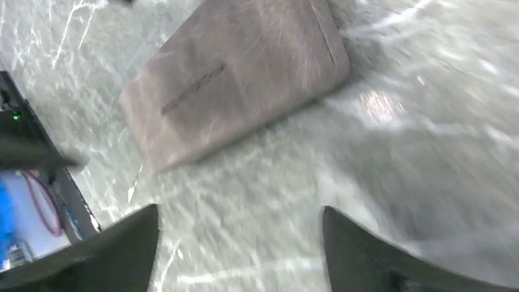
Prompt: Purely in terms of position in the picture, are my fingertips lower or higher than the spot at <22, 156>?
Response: lower

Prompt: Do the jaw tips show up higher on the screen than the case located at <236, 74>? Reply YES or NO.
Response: NO

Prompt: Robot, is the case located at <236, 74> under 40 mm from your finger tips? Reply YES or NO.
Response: NO

